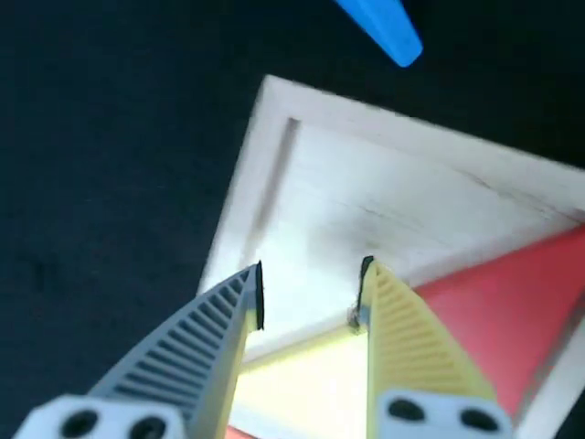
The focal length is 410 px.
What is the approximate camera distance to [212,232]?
0.147 m

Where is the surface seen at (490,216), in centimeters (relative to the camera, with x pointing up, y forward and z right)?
(-0.1, 12.3, 6.1)

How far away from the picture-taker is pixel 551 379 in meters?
0.129

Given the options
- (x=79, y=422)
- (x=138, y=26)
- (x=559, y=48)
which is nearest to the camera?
(x=79, y=422)

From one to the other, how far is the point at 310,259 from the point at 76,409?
0.083 m

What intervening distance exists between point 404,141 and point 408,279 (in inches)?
1.74

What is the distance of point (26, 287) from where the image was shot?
0.169 metres

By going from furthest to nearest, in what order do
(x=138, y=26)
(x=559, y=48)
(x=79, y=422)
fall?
(x=138, y=26) > (x=559, y=48) > (x=79, y=422)

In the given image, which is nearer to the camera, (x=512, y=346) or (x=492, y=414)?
(x=492, y=414)

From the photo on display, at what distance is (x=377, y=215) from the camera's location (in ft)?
0.426

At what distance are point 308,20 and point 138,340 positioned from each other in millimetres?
131

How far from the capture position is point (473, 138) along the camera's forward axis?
0.398 feet

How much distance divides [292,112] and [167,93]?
0.043 metres

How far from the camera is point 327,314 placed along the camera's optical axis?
143 mm

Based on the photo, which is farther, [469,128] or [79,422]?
[469,128]

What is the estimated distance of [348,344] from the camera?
0.476ft

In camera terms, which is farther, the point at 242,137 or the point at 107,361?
the point at 107,361

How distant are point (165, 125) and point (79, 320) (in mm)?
88

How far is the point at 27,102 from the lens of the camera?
0.150 metres

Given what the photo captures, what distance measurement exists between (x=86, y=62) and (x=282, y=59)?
0.068 m

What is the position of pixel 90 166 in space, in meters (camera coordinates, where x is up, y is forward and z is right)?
(0.017, 0.151, -0.070)

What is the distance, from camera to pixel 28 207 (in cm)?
16.0

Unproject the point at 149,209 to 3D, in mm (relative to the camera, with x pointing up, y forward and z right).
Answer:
(2, 150, -48)
